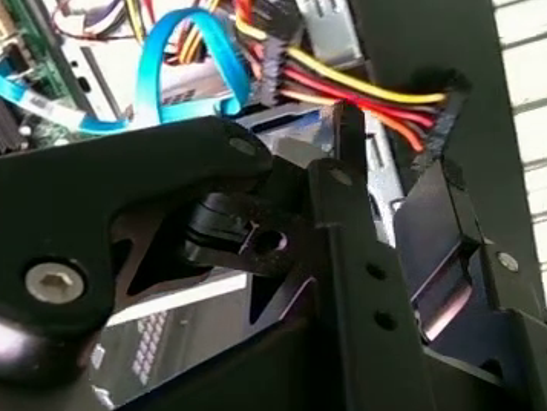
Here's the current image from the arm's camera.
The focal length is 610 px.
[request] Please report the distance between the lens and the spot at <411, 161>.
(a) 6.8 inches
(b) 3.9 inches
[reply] a
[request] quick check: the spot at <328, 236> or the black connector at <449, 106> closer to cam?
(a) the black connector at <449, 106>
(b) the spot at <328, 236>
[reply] b
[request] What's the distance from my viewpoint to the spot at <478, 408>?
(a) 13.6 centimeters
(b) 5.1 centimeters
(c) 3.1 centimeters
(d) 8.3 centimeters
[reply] d
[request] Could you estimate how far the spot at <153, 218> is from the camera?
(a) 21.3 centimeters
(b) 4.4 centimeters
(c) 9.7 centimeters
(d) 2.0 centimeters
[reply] c
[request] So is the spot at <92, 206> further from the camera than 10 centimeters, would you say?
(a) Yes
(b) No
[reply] b
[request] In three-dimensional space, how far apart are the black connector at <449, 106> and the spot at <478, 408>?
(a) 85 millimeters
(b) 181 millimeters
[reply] a
